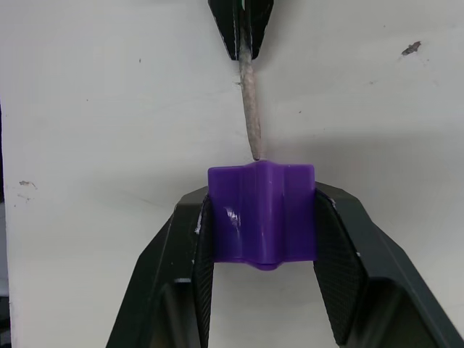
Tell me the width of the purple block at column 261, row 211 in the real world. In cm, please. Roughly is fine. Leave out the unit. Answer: 3
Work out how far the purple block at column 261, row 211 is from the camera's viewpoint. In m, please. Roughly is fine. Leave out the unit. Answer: 0.08
